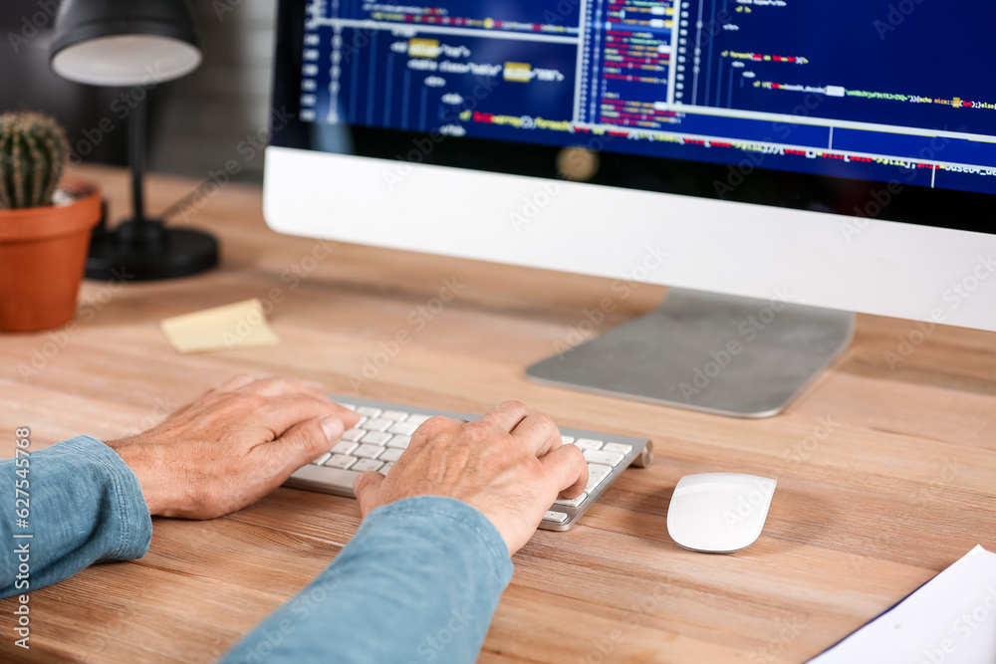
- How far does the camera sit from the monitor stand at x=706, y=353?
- ~128.0cm
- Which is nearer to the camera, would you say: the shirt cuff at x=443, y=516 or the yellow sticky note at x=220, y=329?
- The shirt cuff
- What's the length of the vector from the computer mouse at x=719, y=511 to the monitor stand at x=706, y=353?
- ~32.7cm
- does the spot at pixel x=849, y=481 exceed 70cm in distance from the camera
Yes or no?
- Yes
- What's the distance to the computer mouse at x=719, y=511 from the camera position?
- ~97.2cm
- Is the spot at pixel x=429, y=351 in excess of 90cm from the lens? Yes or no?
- Yes
